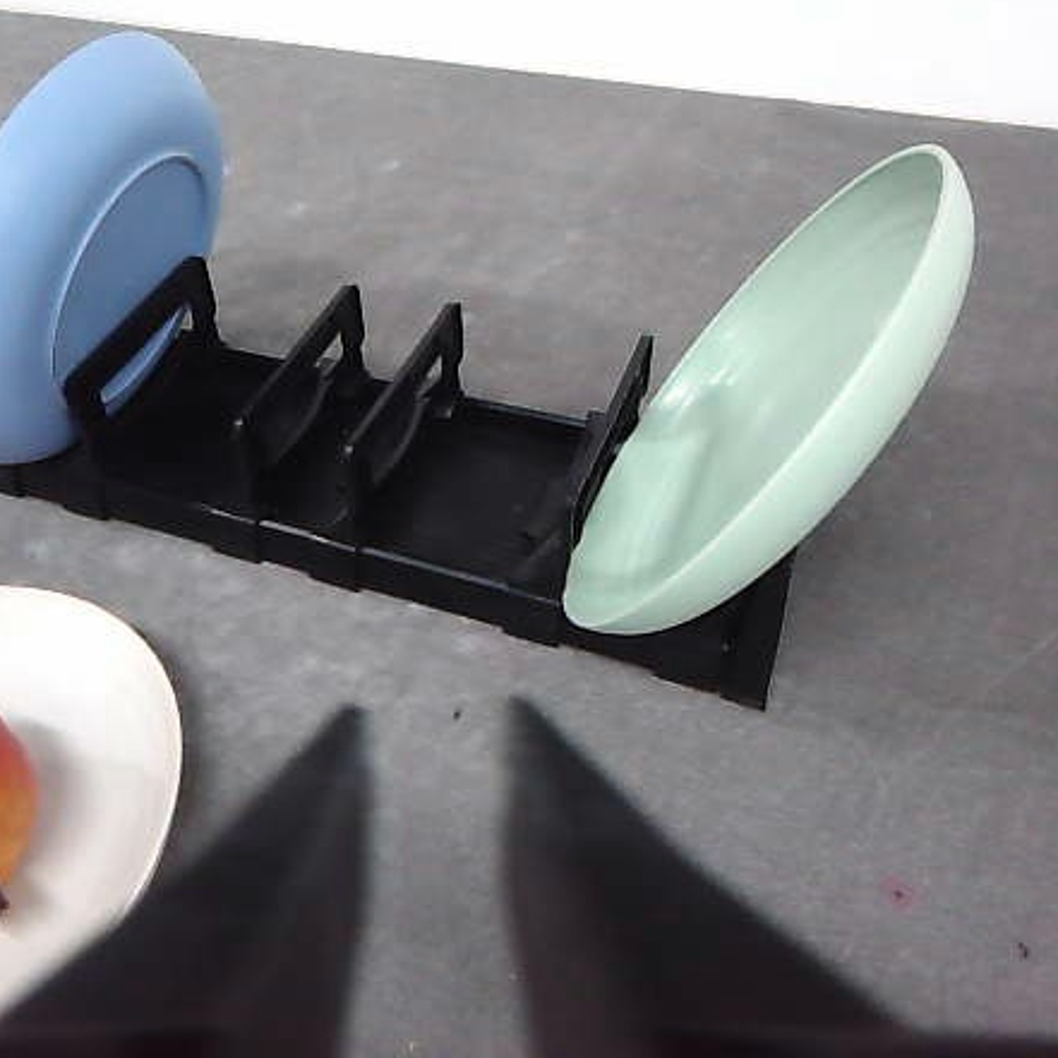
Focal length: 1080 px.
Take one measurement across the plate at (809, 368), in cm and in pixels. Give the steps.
True size ≈ 17.4 cm
Opposite edges: (600, 630), (961, 178)
Size in pixels = √((961 − 600)² + (630 − 178)²) = 578 px
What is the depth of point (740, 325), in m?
0.46
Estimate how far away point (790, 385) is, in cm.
42.4
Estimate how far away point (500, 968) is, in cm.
34.6
